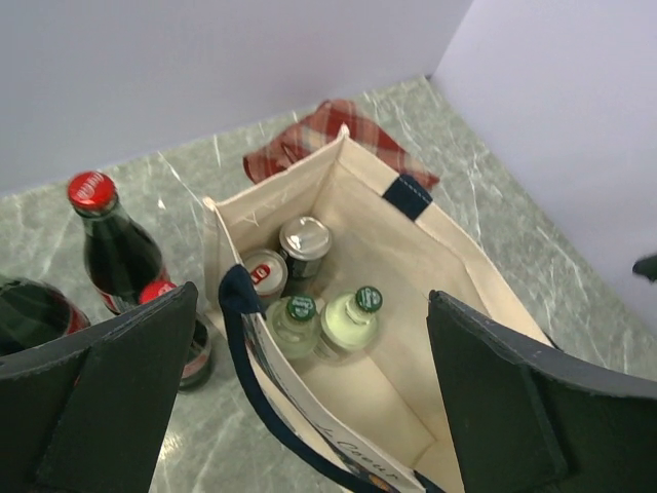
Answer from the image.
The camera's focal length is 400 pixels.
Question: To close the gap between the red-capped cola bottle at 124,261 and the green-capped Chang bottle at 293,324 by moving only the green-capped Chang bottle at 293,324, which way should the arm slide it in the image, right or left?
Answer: Left

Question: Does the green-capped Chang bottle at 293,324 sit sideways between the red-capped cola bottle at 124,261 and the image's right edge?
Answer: Yes

